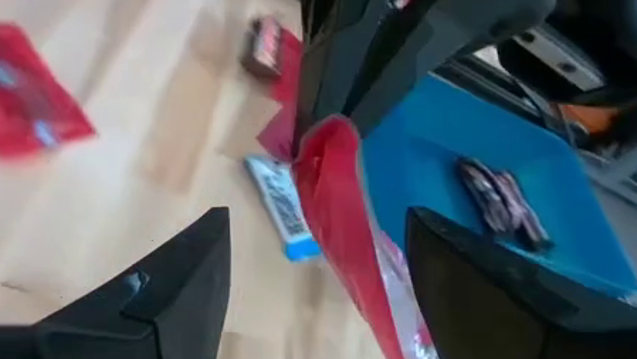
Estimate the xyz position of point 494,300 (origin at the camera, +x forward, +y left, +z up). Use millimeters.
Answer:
(75, -28, -19)

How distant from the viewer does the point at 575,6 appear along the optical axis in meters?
0.155

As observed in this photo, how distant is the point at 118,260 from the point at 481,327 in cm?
23.6

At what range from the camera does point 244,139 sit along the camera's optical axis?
0.373 m

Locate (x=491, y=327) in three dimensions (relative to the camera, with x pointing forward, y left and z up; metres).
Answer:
(0.077, -0.028, -0.023)

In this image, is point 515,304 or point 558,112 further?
point 558,112

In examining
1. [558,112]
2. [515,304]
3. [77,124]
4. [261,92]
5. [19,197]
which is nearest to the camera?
[515,304]

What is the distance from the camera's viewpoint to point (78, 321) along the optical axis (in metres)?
0.055

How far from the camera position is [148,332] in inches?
2.15

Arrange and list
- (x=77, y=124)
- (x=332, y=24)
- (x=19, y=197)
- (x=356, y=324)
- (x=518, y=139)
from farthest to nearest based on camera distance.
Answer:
1. (x=518, y=139)
2. (x=356, y=324)
3. (x=77, y=124)
4. (x=19, y=197)
5. (x=332, y=24)

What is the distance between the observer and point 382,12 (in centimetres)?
12.9

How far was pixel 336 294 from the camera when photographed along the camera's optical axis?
33.6 cm

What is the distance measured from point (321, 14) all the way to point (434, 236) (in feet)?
0.285

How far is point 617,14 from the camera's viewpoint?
0.470 feet

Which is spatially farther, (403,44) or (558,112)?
(558,112)

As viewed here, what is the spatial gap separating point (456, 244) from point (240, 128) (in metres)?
0.308

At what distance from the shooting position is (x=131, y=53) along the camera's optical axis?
0.360 m

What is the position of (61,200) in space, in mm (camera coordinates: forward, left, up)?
(265, 153, -13)

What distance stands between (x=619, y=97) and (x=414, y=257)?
11.5 centimetres

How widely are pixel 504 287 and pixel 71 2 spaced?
1.309 feet

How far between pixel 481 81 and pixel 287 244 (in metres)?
0.436

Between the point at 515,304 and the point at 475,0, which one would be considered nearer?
the point at 515,304

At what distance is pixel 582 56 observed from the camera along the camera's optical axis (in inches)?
6.53
